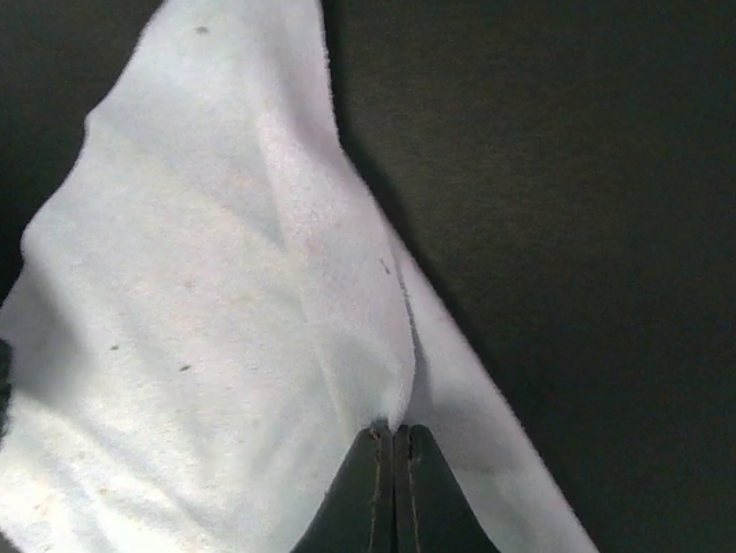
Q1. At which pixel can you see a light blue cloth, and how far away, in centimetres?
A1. (204, 309), 10.1 cm

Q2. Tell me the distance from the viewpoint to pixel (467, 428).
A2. roughly 9.4 cm

